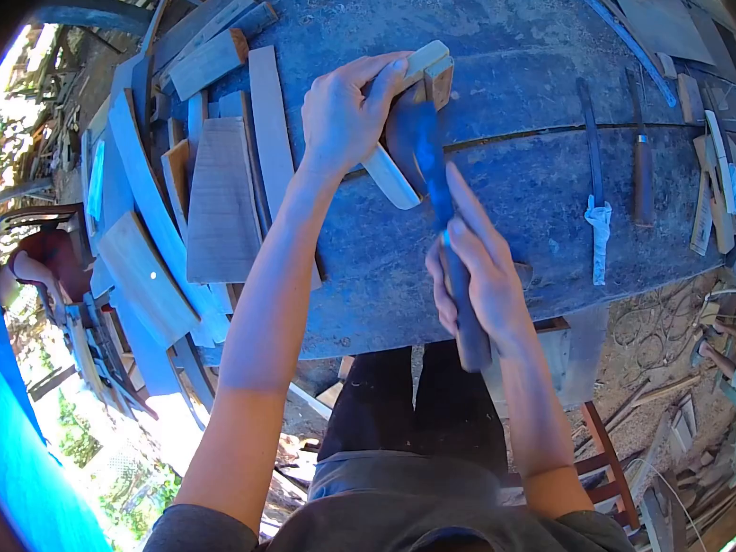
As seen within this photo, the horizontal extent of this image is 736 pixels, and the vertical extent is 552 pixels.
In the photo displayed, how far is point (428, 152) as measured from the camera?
24.1cm

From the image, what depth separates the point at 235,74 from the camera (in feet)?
1.22

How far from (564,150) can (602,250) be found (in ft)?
0.51

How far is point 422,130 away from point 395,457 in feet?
1.41

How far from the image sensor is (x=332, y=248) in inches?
16.66

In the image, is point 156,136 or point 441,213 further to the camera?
point 156,136

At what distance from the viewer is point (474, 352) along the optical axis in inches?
10.05

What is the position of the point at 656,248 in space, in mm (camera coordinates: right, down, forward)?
(463, -48, 293)

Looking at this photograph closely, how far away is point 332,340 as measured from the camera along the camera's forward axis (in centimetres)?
47.3

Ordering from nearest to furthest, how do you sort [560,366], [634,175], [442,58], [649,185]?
[442,58] → [649,185] → [634,175] → [560,366]

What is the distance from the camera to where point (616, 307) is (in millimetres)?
924

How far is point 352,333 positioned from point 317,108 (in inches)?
13.49

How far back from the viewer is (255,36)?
1.102ft

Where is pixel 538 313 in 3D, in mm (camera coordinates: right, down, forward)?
(255, 56, 382)

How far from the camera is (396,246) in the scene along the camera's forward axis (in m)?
0.40

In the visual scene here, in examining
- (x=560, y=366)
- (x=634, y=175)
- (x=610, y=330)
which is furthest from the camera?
(x=610, y=330)

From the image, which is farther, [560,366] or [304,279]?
[560,366]

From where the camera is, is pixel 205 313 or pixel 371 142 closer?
pixel 371 142

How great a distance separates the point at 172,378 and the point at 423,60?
26.14 inches

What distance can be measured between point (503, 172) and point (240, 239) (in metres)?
0.36

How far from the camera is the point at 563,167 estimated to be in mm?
310

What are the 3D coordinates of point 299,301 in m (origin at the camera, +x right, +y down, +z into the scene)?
(-0.060, 0.022, 0.248)

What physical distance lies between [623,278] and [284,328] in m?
0.48
